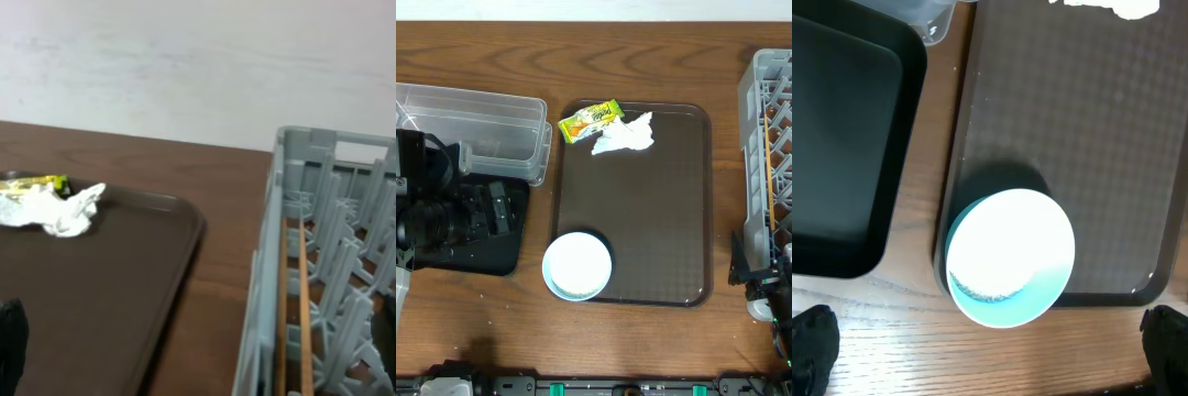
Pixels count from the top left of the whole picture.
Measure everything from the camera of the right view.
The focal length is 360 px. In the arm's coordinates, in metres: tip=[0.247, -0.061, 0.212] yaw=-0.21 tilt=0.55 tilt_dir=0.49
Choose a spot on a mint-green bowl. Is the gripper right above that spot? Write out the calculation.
Mint-green bowl: pixel (1011, 256)
Spot straight below the gripper: (876, 211)
Offset right in the picture ~ 0.120 m
Offset up in the picture ~ -0.048 m
Picture right, in the arm's axes = (cos(yaw), sin(yaw)) = (cos(-0.21), sin(-0.21)) = (0.978, -0.208)
Picture up, in the arm's axes = (-sin(yaw), cos(yaw)) = (0.208, 0.978)
Move = offset right * picture right + offset up * picture up = 0.120 * (0.978, -0.208) + (-0.048) * (0.208, 0.978) = (0.107, -0.072) m
Target = tip + move = (0.247, -0.061) + (0.107, -0.072) = (0.354, -0.133) m
Length of the move = sqrt(0.107**2 + (-0.072)**2) = 0.129 m
Lined up (within 0.02 m)? 0.129 >= 0.02, so no
